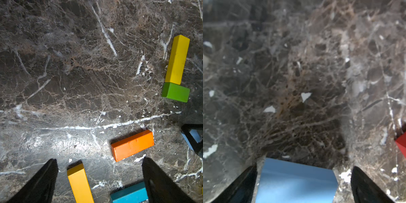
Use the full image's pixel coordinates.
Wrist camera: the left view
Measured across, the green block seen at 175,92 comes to 3 cm.
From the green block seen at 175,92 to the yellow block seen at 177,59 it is 6 cm.
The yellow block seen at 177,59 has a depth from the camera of 23 cm.
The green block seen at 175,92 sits 24 cm from the camera.
